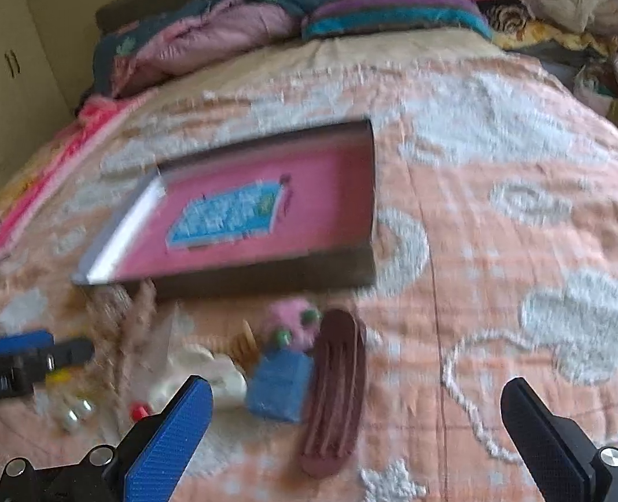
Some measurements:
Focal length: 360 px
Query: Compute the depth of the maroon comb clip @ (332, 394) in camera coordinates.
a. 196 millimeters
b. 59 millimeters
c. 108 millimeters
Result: a. 196 millimeters
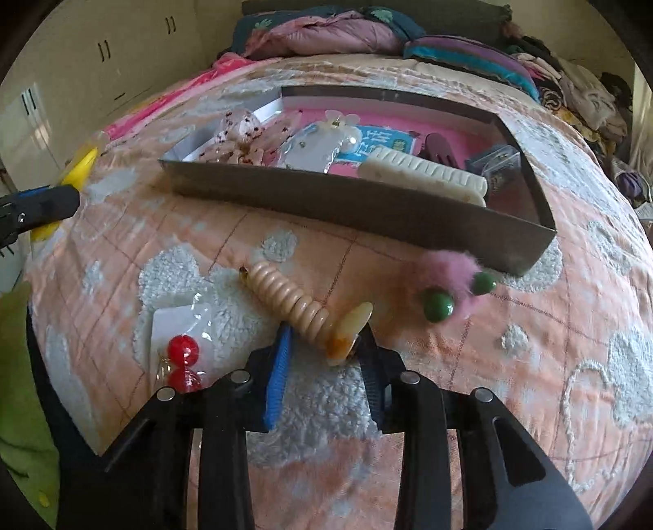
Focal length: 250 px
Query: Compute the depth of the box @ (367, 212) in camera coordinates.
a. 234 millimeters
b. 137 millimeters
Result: b. 137 millimeters
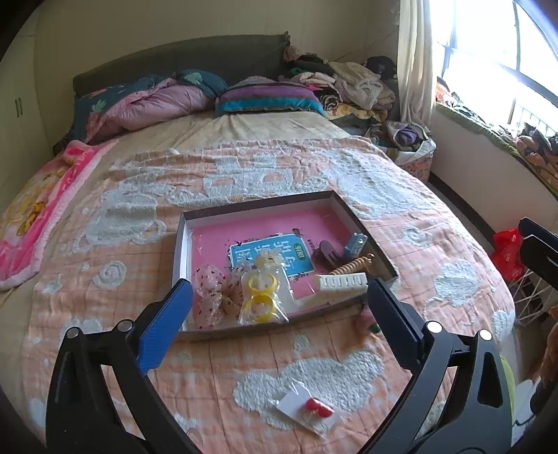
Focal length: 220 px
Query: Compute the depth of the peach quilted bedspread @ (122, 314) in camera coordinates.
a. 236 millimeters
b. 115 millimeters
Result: a. 236 millimeters
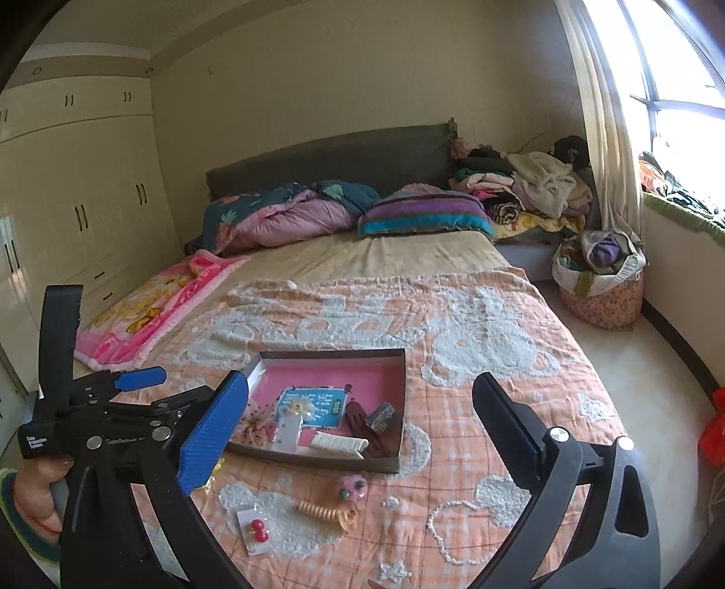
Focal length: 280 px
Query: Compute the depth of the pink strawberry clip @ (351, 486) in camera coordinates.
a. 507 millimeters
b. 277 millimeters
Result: b. 277 millimeters
